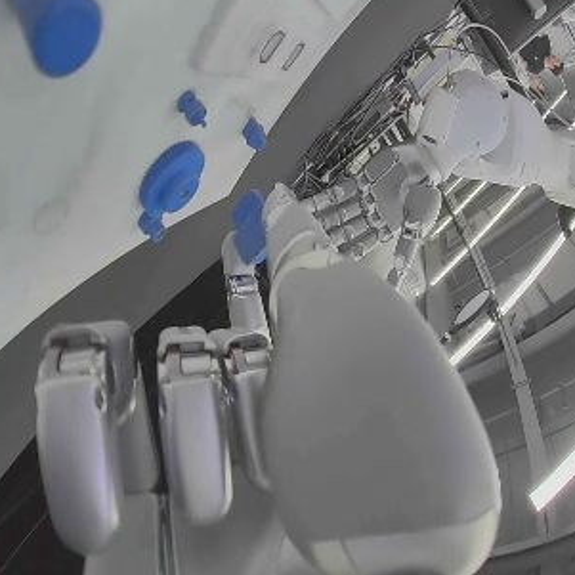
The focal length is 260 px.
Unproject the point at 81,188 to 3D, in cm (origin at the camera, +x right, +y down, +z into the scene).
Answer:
(-12.3, -4.8, 12.2)

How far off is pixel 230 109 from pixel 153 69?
0.324 ft

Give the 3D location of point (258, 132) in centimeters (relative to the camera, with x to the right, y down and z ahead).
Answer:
(-3.0, -12.4, 24.1)

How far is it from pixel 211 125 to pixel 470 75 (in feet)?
0.947

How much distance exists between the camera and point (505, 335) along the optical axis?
231.2 cm

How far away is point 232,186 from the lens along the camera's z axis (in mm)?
355

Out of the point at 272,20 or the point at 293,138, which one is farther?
the point at 293,138

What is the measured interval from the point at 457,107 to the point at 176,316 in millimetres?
891

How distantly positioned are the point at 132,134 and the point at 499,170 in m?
0.396

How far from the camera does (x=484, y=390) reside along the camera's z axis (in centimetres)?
262.0

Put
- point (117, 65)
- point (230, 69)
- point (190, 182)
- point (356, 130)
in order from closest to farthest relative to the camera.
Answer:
point (117, 65), point (230, 69), point (190, 182), point (356, 130)

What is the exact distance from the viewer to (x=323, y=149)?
643 mm

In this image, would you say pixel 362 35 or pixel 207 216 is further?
pixel 207 216

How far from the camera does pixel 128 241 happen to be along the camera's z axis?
0.219 meters

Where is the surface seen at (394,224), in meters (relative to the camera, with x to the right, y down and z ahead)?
(0.134, -0.065, 0.303)

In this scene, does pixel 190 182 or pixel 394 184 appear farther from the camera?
pixel 394 184

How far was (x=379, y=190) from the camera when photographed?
0.993 ft

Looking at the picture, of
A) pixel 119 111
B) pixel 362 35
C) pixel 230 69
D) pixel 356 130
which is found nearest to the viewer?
pixel 119 111

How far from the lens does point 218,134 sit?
0.217 m

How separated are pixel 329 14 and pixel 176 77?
0.428 feet

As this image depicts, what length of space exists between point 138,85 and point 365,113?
23.79 inches

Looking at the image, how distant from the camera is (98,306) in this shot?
253mm

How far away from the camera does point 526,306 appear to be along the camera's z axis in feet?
9.078
